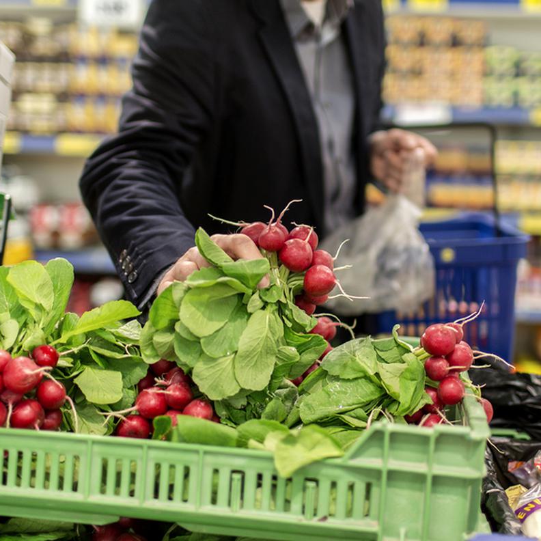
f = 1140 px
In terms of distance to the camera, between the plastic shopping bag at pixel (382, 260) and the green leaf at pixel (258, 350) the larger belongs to the plastic shopping bag.
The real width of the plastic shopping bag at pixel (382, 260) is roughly 0.2 m.
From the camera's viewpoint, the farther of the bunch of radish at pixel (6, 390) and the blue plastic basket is the blue plastic basket.
